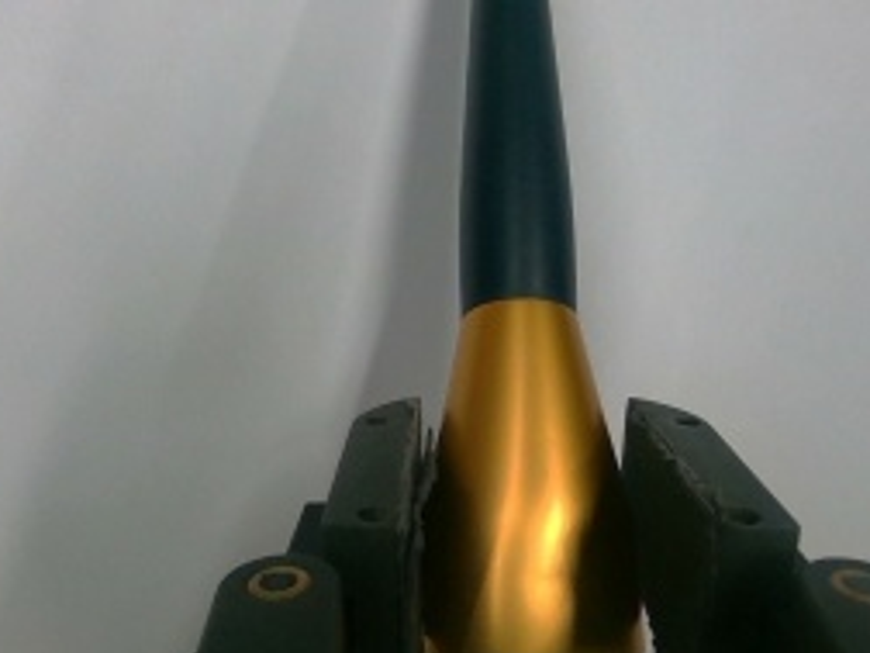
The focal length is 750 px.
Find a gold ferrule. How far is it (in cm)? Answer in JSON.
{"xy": [526, 533], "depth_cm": 7.8}
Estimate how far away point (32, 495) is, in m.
0.140
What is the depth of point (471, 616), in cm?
7.6
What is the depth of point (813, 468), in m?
0.146
